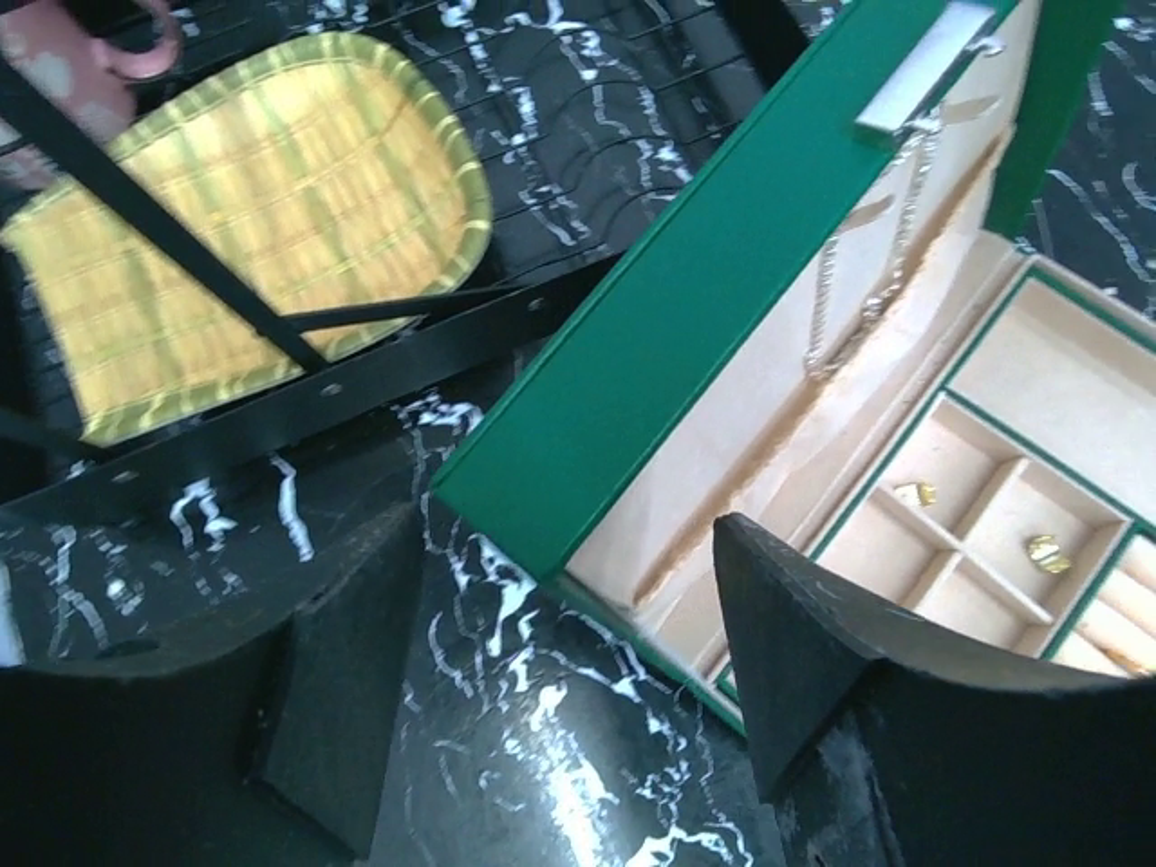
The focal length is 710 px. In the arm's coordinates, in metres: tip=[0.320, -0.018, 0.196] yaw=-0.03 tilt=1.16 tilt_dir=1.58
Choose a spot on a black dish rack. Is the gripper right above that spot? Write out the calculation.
Black dish rack: at (591, 103)
Spot straight below the gripper: (571, 531)
Offset right in the image ~ -0.008 m (as if seen from straight overhead; perspective puts the point's pixel right of the landing spot)
Offset up in the image ~ 0.269 m
Image right, in the arm's axes = (cos(yaw), sin(yaw)) = (cos(-0.03), sin(-0.03)) = (1.000, -0.030)
Image up, in the arm's axes = (-sin(yaw), cos(yaw)) = (0.030, 1.000)
Move = offset right * image right + offset up * image up = -0.008 * (1.000, -0.030) + 0.269 * (0.030, 1.000) = (0.000, 0.269) m
Goal = tip + move = (0.320, -0.018) + (0.000, 0.269) = (0.320, 0.251) m
Length of the move = sqrt(0.000**2 + 0.269**2) = 0.269 m
Lined up (within 0.02 m)? 0.269 >= 0.02, so no
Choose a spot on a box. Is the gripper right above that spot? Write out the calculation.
Box: at (828, 356)
Spot straight below the gripper: (571, 531)
Offset right in the image ~ 0.079 m
Offset up in the image ~ 0.070 m
Image right, in the arm's axes = (cos(yaw), sin(yaw)) = (cos(-0.03), sin(-0.03)) = (1.000, -0.030)
Image up, in the arm's axes = (-sin(yaw), cos(yaw)) = (0.030, 1.000)
Move = offset right * image right + offset up * image up = 0.079 * (1.000, -0.030) + 0.070 * (0.030, 1.000) = (0.081, 0.068) m
Goal = tip + move = (0.320, -0.018) + (0.081, 0.068) = (0.401, 0.050) m
Length of the move = sqrt(0.081**2 + 0.068**2) = 0.106 m
Lined up (within 0.02 m)? 0.106 >= 0.02, so no
